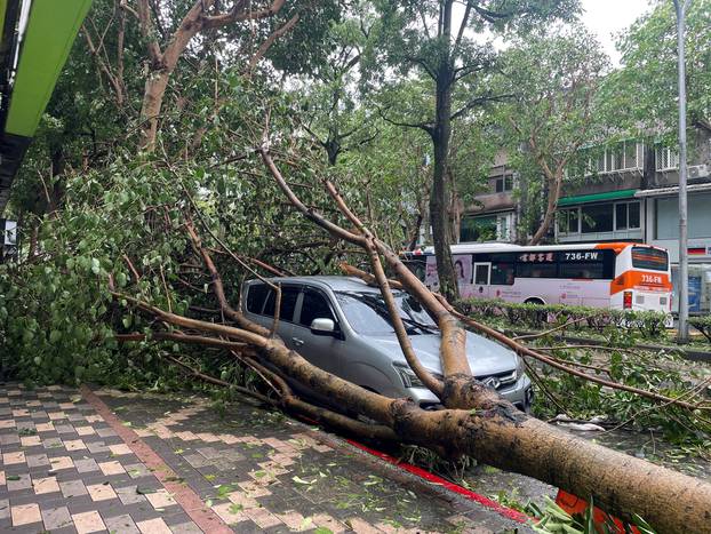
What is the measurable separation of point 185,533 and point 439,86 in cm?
1304

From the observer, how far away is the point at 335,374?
525cm

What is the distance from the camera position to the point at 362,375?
4.91 metres

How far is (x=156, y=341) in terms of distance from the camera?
622 centimetres

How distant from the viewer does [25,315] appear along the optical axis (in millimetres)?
6039

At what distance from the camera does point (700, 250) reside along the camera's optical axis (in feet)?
76.2

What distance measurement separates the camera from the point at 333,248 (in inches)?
315

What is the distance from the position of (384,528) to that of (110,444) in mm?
2435

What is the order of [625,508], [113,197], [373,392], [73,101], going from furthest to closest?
[73,101] > [113,197] > [373,392] > [625,508]

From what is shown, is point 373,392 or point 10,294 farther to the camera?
point 10,294

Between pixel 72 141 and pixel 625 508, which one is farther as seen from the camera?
pixel 72 141

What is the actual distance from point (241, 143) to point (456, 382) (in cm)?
485

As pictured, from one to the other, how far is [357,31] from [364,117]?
2.63m

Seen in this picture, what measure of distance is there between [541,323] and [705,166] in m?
12.8

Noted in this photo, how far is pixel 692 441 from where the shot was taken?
503 centimetres

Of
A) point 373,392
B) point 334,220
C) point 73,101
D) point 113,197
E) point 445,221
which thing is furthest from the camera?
point 445,221

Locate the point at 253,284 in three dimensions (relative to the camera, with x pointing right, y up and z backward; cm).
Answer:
(-134, -22, -718)

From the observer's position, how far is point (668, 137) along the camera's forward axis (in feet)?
58.9

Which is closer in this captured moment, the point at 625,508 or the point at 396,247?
the point at 625,508

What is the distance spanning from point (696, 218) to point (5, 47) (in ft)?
83.5

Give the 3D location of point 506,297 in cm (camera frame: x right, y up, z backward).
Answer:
(534, -109, -1931)

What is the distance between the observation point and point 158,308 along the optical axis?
19.4 ft

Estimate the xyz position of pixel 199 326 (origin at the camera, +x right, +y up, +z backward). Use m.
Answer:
(-1.65, -0.63, -5.80)
